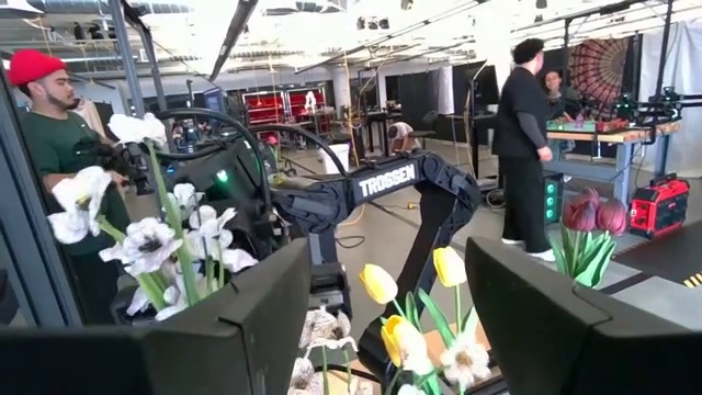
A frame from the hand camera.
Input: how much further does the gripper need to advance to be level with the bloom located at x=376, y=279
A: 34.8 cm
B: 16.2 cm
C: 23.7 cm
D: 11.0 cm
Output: C
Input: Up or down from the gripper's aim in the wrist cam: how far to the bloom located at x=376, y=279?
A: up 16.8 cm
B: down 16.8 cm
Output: B
